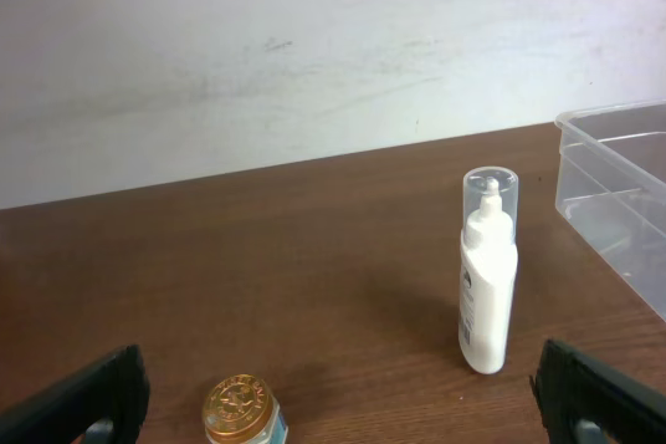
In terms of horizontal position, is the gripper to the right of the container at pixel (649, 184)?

No.

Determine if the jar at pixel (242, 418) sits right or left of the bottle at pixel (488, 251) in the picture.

Left.

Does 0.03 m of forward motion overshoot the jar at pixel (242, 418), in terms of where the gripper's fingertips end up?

No.

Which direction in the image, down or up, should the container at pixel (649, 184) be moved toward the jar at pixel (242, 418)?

Down.

